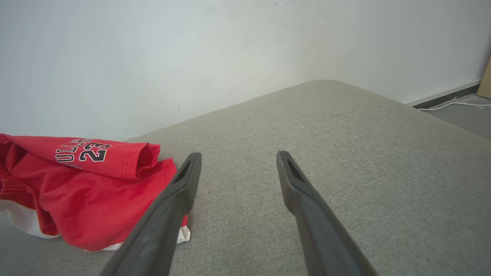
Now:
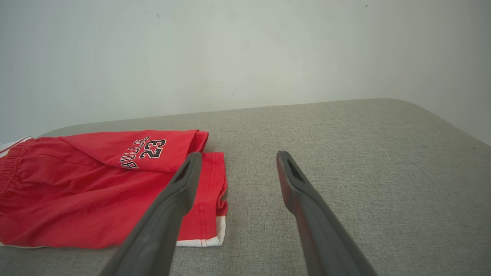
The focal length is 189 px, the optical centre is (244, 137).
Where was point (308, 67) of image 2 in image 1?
[241, 67]
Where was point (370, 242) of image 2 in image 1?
hidden
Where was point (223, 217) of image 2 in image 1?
hidden
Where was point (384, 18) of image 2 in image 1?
[294, 11]
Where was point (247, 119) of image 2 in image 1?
[189, 129]
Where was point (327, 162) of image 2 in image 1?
[257, 150]
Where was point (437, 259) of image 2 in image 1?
[345, 206]
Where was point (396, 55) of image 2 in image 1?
[312, 41]
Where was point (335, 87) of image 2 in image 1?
[270, 81]
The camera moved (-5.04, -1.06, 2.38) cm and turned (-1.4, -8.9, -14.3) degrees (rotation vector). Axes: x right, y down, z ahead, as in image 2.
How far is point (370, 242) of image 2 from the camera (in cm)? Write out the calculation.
Match in image 1: hidden, so can't triangulate
Depth ≈ 15.9 cm
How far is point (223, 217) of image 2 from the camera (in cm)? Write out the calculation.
Match in image 1: hidden, so can't triangulate
Depth ≈ 19.4 cm
